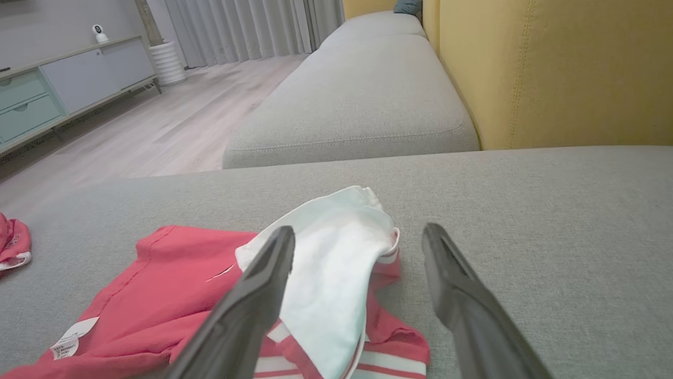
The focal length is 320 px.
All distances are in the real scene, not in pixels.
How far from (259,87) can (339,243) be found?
8.598ft

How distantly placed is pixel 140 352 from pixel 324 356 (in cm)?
14.4

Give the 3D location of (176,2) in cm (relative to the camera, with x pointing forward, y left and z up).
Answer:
(370.2, 178.1, 208.2)

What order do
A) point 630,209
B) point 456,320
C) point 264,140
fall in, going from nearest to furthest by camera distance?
1. point 456,320
2. point 630,209
3. point 264,140

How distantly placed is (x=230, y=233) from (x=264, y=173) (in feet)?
0.579

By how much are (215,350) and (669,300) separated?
304 mm

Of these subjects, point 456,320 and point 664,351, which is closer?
point 456,320

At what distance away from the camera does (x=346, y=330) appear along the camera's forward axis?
182 mm

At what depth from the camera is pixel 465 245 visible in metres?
0.278

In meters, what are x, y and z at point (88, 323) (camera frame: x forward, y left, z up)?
(0.283, 0.224, -0.121)

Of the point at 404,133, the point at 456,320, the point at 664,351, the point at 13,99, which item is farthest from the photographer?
the point at 13,99

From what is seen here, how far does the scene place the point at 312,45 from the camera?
11.965 ft

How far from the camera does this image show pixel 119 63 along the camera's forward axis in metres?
2.622

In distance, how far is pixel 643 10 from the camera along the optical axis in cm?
39.8

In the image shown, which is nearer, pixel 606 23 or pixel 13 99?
pixel 606 23

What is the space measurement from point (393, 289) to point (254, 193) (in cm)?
25.5

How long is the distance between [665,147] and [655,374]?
39.2 cm

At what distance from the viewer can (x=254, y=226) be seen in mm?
362

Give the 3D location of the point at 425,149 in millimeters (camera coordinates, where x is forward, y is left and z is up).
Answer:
(623, -176, 78)

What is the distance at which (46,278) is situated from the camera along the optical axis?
1.172 ft

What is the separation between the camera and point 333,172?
45.3 cm

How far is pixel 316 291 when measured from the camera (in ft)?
0.663

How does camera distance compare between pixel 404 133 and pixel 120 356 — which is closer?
pixel 120 356
